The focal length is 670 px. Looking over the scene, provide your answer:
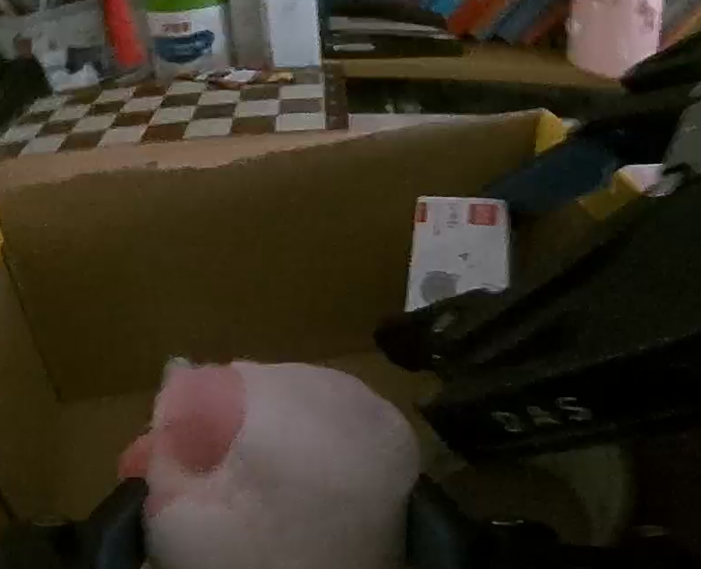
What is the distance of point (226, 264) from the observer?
0.270 metres

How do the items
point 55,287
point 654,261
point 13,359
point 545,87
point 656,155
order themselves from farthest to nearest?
point 545,87
point 55,287
point 13,359
point 656,155
point 654,261

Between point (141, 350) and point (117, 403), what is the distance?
0.103ft

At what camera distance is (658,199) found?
4.74 inches

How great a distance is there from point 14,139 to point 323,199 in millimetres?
321

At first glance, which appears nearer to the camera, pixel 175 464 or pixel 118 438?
pixel 175 464

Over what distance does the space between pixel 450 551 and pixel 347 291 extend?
0.192m

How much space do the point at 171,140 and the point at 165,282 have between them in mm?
194

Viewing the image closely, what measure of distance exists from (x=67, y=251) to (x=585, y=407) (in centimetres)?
21.3

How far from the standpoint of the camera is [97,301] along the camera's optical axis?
264mm

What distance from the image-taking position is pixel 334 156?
25.8 centimetres

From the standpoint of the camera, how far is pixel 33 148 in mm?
437

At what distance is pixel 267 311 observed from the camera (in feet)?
0.940

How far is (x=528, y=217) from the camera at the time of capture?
225 millimetres

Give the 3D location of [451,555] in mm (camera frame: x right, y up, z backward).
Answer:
(17, -44, -102)

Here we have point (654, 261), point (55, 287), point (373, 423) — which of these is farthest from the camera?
point (55, 287)

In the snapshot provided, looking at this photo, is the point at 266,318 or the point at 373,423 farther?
the point at 266,318

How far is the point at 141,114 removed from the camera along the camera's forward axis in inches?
18.53

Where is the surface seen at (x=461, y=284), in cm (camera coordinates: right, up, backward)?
(3.4, 0.0, -20.2)

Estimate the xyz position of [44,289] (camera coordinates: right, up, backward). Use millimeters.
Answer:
(-125, -1, -254)

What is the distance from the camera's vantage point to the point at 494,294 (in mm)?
144

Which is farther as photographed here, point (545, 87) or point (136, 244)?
point (545, 87)

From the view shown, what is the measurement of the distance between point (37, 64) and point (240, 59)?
0.201 meters
